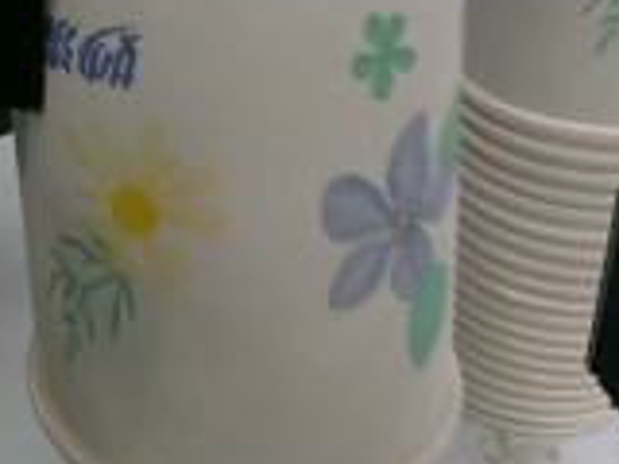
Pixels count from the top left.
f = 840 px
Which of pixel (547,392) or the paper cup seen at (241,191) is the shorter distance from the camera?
the paper cup seen at (241,191)
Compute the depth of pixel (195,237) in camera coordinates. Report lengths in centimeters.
9.7 cm
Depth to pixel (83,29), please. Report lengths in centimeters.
9.0 cm
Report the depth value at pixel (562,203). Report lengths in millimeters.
201 mm
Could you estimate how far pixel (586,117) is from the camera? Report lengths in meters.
0.189 m
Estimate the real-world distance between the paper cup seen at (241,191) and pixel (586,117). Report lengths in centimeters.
11.7 cm
